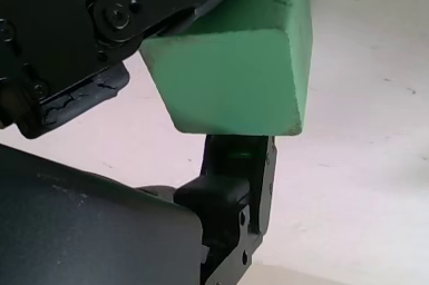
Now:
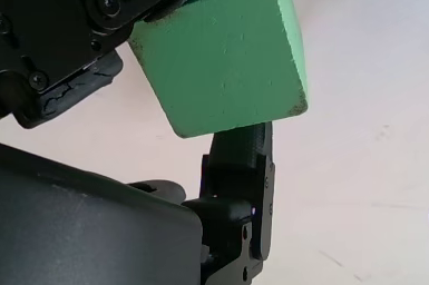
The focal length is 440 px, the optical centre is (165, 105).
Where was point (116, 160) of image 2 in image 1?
[306, 198]
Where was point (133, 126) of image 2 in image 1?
[345, 185]
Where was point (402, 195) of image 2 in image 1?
out of view
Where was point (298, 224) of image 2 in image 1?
out of view
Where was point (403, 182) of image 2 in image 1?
out of view
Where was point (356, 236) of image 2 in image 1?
out of view
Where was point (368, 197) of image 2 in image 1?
out of view
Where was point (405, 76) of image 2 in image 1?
out of view
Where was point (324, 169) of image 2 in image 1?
out of view
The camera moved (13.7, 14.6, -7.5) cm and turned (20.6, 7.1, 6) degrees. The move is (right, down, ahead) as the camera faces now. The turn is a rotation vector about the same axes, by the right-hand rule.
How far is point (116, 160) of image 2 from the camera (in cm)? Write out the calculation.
In image 1: (306, 198)
Lens distortion: small
Corrected for the turn = (306, 198) rotated by (-20.6, -7.1, -6) degrees = (282, 363)
Parallax in y = 363 - 160 = 203 px
Pixels from centre = 363 - 105 = 258 px
Depth = (focal length * move down - pixels from centre * move ahead) / parallax = (440 * 14.6 - 258 * (-7.5)) / 203 = (6424 - (-1935)) / 203 = 8359 / 203 = 41.2 cm
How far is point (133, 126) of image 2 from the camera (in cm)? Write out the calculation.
In image 1: (345, 185)
Lens distortion: small
Corrected for the turn = (345, 185) rotated by (-20.6, -7.1, -6) degrees = (320, 340)
Parallax in y = 340 - 126 = 214 px
Pixels from centre = 340 - 105 = 235 px
Depth = (focal length * move down - pixels from centre * move ahead) / parallax = (440 * 14.6 - 235 * (-7.5)) / 214 = (6424 - (-1762.5)) / 214 = 8186.5 / 214 = 38.3 cm
